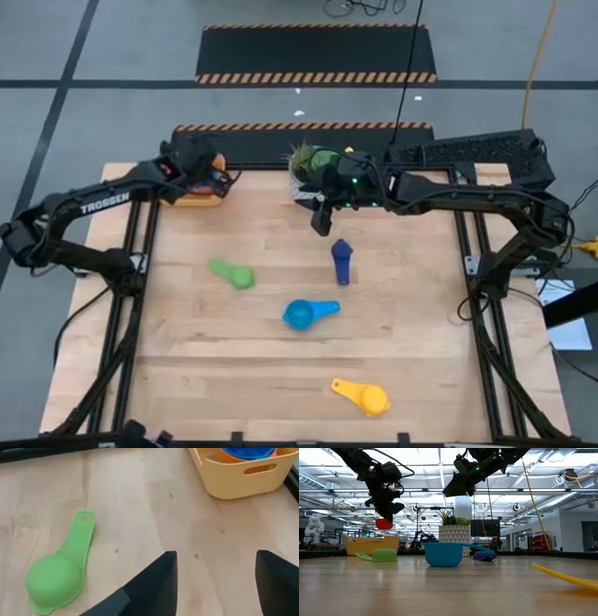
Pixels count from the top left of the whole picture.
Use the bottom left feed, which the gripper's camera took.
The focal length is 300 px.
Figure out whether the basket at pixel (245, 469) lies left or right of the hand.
Right, I think.
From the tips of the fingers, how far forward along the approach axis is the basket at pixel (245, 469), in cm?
Around 28 centimeters to go.
